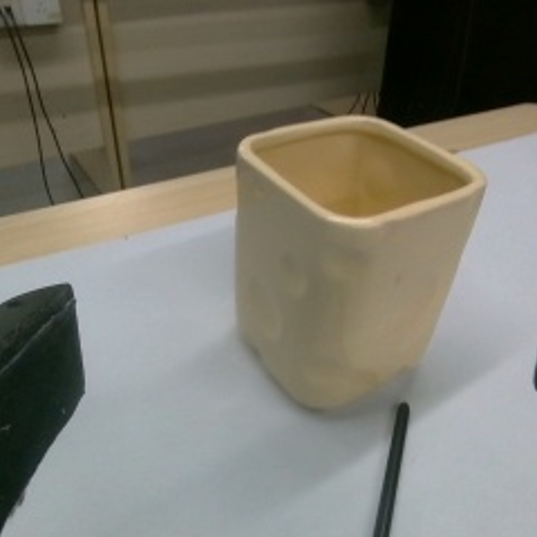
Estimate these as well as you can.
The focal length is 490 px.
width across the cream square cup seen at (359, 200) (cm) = 9.7
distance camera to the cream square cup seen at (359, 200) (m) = 0.254
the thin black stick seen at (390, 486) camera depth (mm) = 200
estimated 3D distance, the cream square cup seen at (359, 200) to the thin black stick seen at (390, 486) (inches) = 5.4
